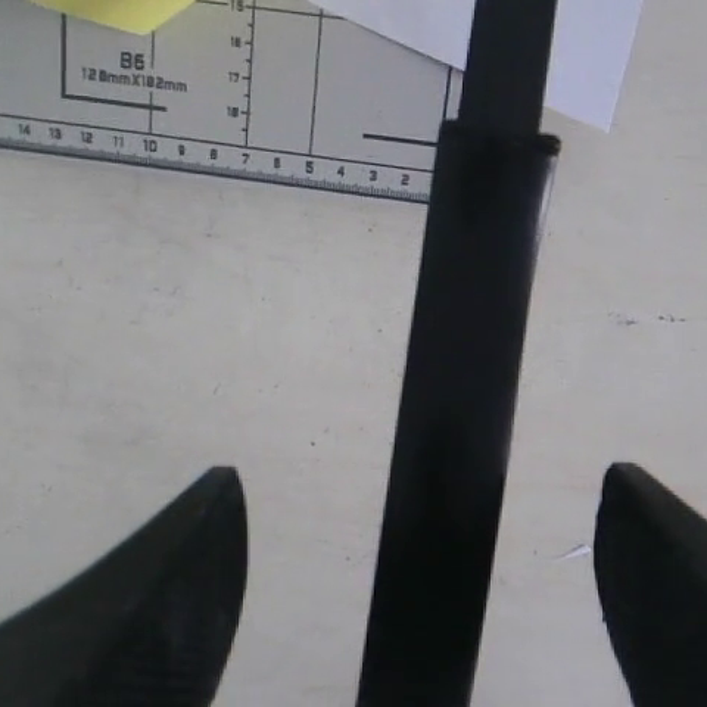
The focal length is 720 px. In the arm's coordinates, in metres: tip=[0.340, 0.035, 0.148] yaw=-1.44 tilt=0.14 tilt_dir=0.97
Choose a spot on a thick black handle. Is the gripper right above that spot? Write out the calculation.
Thick black handle: at (457, 442)
Spot straight below the gripper: (421, 515)
Gap right in the picture: about 0.006 m
Gap up in the picture: about 0.016 m
Picture right, in the arm's axes = (cos(yaw), sin(yaw)) = (cos(-1.44), sin(-1.44)) = (0.130, -0.991)
Picture up, in the arm's axes = (-sin(yaw), cos(yaw)) = (0.991, 0.130)
Move = gap right * picture right + gap up * picture up = 0.006 * (0.130, -0.991) + 0.016 * (0.991, 0.130) = (0.017, -0.004) m
Target = tip + move = (0.340, 0.035) + (0.017, -0.004) = (0.357, 0.031) m
Distance to move = sqrt(0.017^2 + (-0.004)^2) = 0.017 m
Lined up (within 0.02 m)? 0.017 < 0.02, so yes
